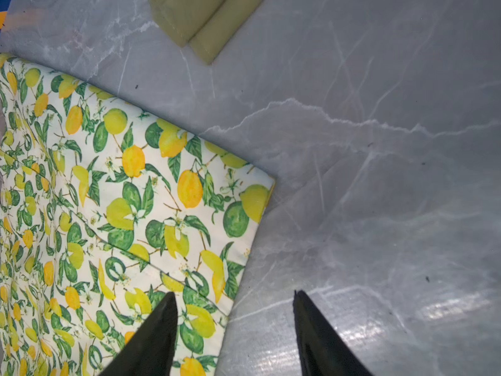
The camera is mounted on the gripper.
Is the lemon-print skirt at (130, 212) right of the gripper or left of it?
Left
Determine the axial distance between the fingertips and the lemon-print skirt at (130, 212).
3.0 inches
